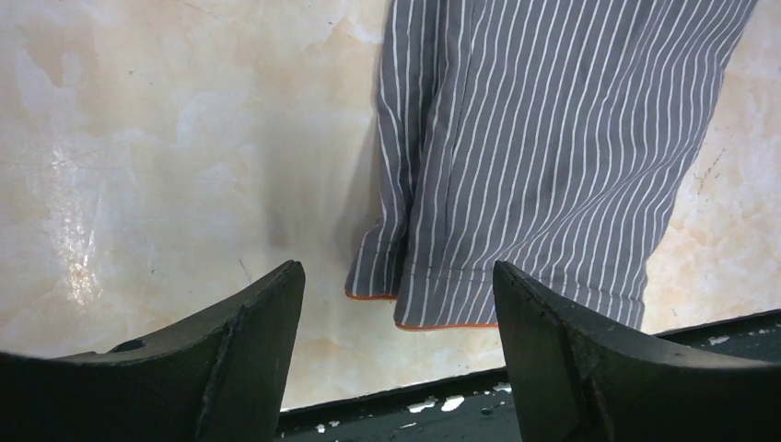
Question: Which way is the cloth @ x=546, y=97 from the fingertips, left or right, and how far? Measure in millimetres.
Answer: Looks like 72 mm to the right.

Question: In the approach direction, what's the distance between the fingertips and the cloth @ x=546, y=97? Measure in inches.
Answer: It's 3.5 in.

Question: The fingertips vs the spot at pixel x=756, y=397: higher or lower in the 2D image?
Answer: The fingertips are higher in the 2D image.

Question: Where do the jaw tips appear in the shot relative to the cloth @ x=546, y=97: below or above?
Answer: In the shot, the jaw tips are below the cloth @ x=546, y=97.

